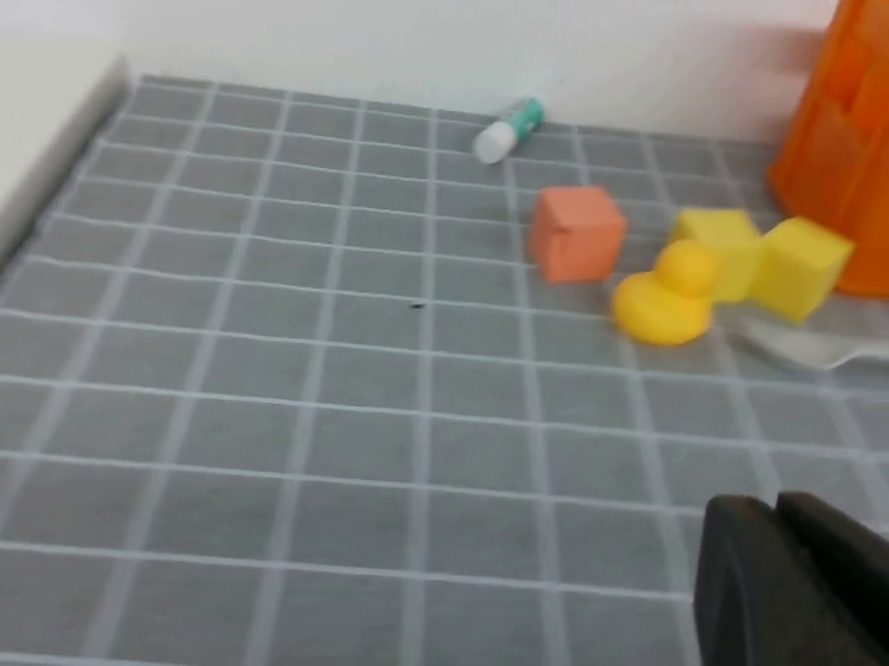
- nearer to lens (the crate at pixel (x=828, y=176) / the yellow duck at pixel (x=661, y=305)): yellow duck
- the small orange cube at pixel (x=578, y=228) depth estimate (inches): 16.8
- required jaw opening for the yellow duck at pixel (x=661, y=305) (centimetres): 3.9
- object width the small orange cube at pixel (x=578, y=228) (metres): 0.051
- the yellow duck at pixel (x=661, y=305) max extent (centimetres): 5.5
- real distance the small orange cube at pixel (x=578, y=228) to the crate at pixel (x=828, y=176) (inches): 6.4
